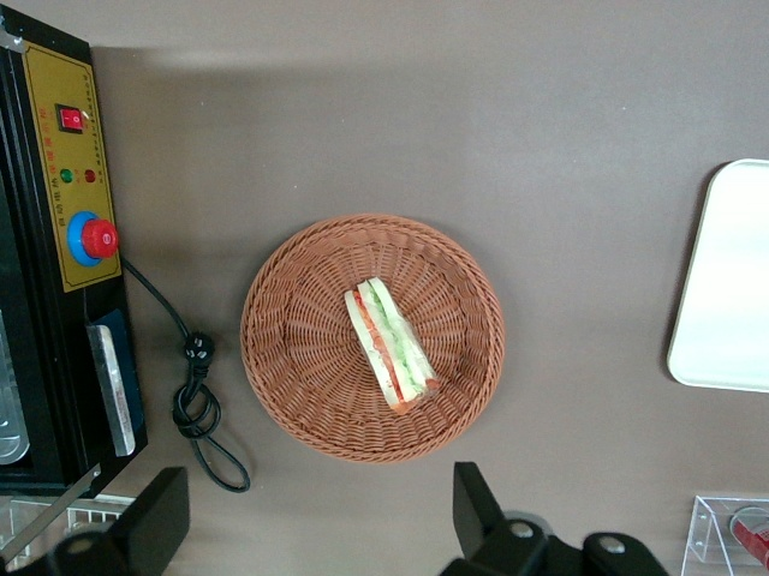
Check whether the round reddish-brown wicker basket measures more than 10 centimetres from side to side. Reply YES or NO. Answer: YES.
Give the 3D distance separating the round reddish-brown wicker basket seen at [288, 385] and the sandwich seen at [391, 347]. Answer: 16.2 centimetres.
